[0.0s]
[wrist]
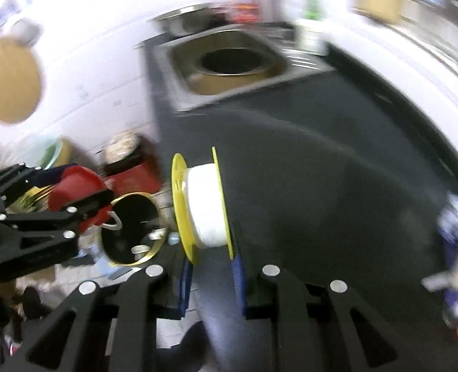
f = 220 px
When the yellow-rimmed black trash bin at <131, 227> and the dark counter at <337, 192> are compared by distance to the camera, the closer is the dark counter.
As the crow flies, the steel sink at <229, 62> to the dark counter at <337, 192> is 584 millimeters.
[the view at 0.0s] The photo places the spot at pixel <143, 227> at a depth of 832 millimeters.
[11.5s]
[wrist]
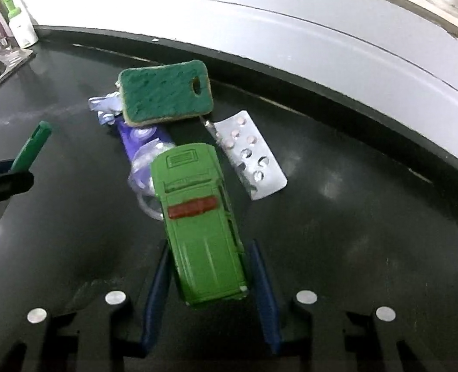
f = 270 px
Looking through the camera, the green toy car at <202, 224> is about 109 millimeters away.
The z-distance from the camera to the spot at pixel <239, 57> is 314 millimeters.
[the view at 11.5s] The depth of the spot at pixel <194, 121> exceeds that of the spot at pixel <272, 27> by 52 millimeters.
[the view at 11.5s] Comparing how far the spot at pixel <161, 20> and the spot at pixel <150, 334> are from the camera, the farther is the spot at pixel <161, 20>.
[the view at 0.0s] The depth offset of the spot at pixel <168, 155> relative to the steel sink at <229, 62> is -285 millimeters.
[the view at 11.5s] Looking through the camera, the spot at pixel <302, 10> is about 219 millimeters away.
